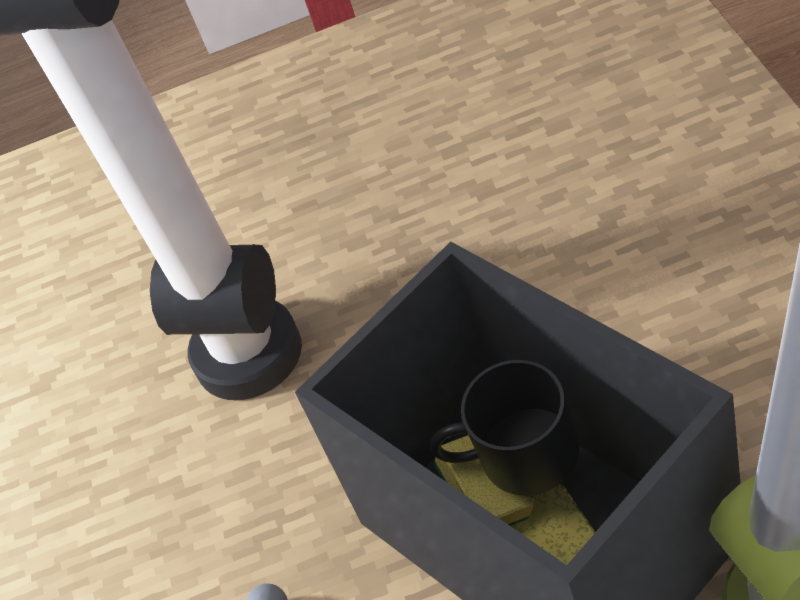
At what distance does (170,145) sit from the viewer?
47.40 inches

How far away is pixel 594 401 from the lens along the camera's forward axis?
1183 millimetres

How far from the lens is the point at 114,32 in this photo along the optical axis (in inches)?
43.77

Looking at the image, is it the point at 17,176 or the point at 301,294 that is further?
the point at 17,176

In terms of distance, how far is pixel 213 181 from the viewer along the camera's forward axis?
166.0 cm

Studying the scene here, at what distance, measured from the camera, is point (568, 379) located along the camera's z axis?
1190mm

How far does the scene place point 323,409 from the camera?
43.44 inches

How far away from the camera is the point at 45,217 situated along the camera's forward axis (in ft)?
5.554

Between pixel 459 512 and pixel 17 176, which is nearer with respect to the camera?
pixel 459 512

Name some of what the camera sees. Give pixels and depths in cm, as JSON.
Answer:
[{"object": "mug", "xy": [515, 419], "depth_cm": 121.7}]

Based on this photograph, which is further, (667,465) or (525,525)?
(525,525)

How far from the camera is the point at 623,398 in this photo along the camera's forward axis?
1136 mm

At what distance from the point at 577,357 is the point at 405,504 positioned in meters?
0.195

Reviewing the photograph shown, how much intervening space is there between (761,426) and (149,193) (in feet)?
2.001

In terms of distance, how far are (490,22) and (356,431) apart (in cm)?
81.7

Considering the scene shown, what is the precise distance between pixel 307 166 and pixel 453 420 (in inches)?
18.36

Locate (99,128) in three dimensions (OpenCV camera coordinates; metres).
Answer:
(-0.260, -0.148, 1.147)

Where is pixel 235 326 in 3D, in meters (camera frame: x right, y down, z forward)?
(-0.166, 0.027, 1.337)
